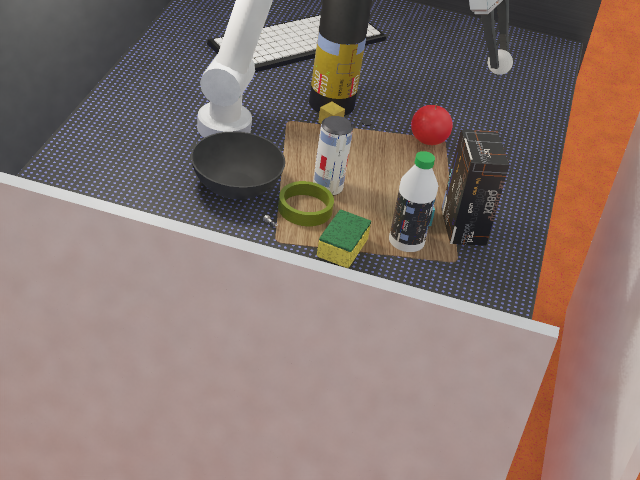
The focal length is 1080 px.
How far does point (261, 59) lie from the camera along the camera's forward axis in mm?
2124

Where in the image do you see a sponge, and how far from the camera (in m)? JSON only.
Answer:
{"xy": [343, 238], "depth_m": 1.691}

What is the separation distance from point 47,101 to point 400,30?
83.5cm

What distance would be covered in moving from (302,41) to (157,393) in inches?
35.74

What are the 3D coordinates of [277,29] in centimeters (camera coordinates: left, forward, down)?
(8.8, 222.3, -43.5)

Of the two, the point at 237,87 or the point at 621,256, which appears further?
the point at 621,256

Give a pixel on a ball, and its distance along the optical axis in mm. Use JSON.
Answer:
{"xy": [503, 62], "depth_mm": 1704}

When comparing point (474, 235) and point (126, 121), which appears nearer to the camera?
point (474, 235)

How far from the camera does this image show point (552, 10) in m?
2.351

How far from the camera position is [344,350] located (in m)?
1.418

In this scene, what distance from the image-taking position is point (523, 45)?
2.334 meters

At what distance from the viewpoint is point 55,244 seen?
144.7 cm

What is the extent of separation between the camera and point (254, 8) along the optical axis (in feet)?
5.752

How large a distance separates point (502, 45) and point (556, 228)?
58.35 inches

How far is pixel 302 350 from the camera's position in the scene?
1440mm

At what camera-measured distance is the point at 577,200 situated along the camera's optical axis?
3249mm

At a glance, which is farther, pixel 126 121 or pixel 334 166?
pixel 126 121

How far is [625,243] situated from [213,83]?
869 mm

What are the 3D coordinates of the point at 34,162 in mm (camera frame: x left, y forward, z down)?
(481, 1812, -131)
